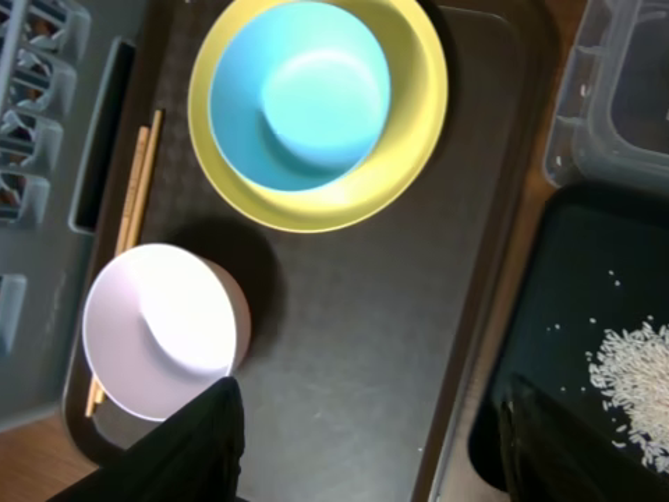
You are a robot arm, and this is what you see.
How far does the camera sit from pixel (441,147), in cm? Return JSON. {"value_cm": 30.5}
Estimate how far from the lens pixel (583,32) is. Answer in cm. Return JSON. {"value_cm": 27.4}
Tell me the distance from the camera to pixel (10,77). Answer in cm. Return JSON. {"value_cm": 28.4}
checking depth order, pixel (533,448) or pixel (84,102) nearer the camera? Return JSON. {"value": "pixel (533,448)"}
